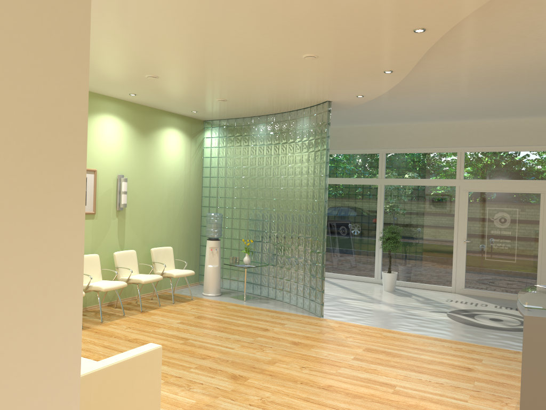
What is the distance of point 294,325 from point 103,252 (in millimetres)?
3243

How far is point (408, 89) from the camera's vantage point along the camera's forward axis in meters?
7.02

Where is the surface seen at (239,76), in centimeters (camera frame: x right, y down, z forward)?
(-42, -162, 599)

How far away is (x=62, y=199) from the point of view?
2.18m

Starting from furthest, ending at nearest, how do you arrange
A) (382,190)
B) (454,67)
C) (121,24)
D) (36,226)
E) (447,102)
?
(382,190)
(447,102)
(454,67)
(121,24)
(36,226)

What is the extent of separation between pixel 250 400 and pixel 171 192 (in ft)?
17.4

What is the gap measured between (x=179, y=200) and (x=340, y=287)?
3771 mm

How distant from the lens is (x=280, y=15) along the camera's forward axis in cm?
394

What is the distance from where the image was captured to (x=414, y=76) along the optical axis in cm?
626

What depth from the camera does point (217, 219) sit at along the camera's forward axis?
8.61 m

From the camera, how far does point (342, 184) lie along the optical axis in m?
11.0

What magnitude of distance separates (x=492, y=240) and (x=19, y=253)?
30.3 ft

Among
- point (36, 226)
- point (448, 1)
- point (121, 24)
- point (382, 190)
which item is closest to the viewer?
point (36, 226)

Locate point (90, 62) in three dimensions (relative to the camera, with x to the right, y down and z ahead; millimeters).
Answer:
(-2156, -1678, 5582)

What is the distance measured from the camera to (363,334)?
650cm

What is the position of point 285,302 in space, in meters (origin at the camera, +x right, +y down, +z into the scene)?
(0.22, 1.71, 8.28)

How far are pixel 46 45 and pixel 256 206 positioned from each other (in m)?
6.87

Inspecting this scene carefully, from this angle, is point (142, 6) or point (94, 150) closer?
point (142, 6)

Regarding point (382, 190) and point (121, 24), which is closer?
point (121, 24)

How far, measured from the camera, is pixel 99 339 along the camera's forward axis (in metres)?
5.89

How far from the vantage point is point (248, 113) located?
28.3 ft

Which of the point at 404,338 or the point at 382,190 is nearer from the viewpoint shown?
the point at 404,338

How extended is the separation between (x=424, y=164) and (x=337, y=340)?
531 centimetres
